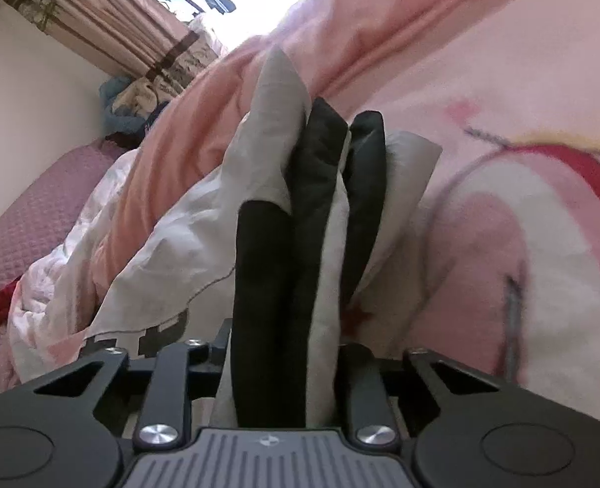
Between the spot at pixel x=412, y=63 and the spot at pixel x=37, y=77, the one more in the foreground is the spot at pixel x=412, y=63.
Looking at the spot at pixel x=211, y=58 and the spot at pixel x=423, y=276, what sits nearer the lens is the spot at pixel x=423, y=276.
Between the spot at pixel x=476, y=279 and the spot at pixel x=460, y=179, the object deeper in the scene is the spot at pixel x=460, y=179.
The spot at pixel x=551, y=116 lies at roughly 175 mm from the camera.
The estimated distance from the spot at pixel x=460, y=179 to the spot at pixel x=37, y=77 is 2738 mm.
